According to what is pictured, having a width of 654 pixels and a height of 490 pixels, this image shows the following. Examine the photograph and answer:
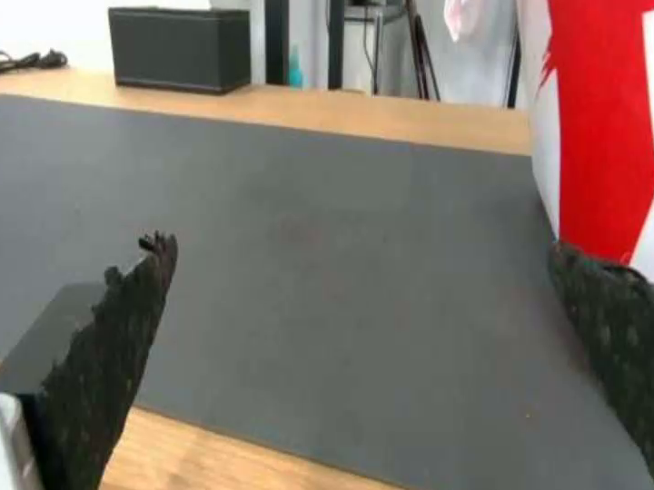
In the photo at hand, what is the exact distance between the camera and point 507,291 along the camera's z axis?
0.311 m

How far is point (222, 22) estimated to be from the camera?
0.705m

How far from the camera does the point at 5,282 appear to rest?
298 millimetres

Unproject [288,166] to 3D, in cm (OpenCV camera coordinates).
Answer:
(-4.2, -6.4, 48.7)

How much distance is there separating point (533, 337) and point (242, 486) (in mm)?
186

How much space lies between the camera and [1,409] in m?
0.075

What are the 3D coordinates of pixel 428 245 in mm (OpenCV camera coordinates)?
(81, 1, 357)

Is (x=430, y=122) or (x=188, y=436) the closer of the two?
(x=188, y=436)

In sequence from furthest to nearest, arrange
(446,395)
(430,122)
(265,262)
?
1. (430,122)
2. (265,262)
3. (446,395)

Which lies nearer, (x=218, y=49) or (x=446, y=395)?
(x=446, y=395)

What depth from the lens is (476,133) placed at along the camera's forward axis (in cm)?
61.9

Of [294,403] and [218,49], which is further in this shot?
[218,49]

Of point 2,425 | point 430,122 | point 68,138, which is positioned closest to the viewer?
point 2,425

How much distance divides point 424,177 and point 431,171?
20 millimetres

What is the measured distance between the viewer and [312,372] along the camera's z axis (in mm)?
241

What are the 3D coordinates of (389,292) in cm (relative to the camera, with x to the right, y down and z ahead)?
(4.2, 2.5, 30.4)

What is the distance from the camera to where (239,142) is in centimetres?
53.9

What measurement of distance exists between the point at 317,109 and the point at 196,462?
0.543 metres

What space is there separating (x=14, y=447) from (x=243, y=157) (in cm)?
44.2

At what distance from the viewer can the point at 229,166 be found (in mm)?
479

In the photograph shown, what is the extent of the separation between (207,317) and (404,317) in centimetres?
12.5

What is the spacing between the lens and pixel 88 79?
0.817 m

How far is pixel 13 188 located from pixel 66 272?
0.539ft
